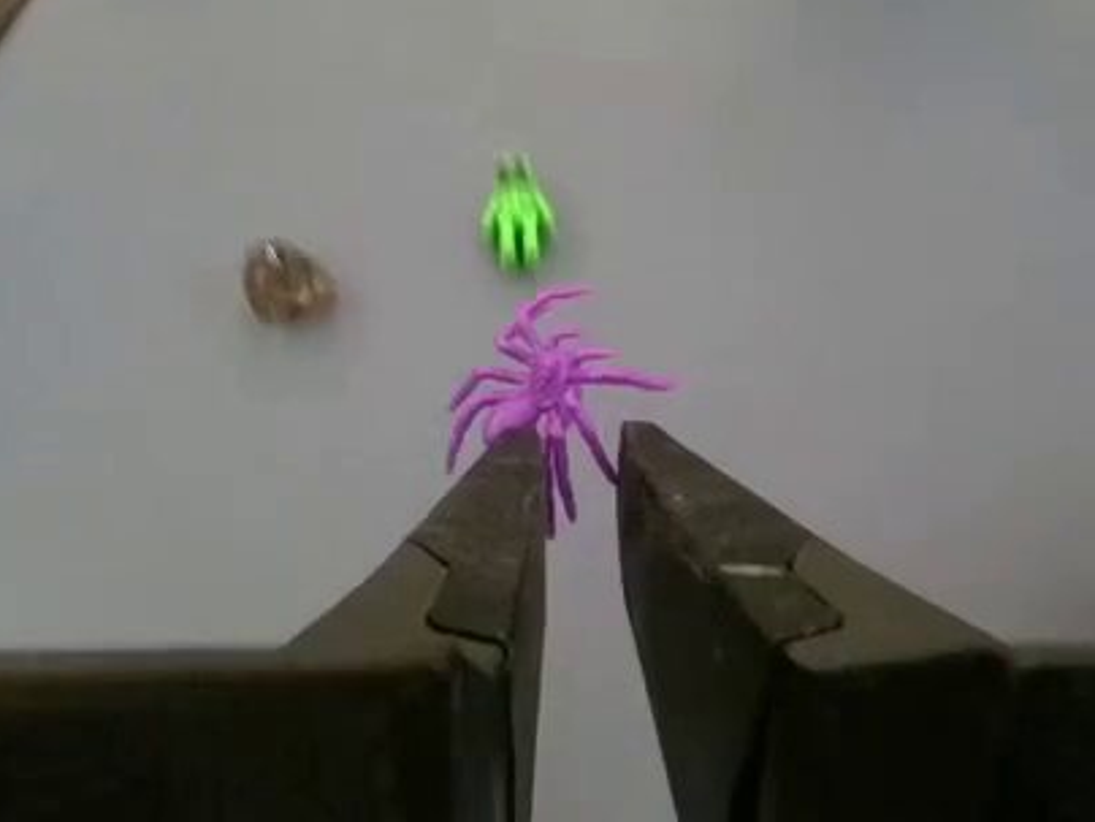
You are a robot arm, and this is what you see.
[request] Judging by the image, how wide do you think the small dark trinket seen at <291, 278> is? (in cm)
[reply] 2.4cm
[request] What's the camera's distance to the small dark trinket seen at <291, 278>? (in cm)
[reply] 23.4cm
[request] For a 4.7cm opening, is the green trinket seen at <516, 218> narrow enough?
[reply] yes
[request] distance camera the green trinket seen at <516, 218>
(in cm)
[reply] 24.2cm
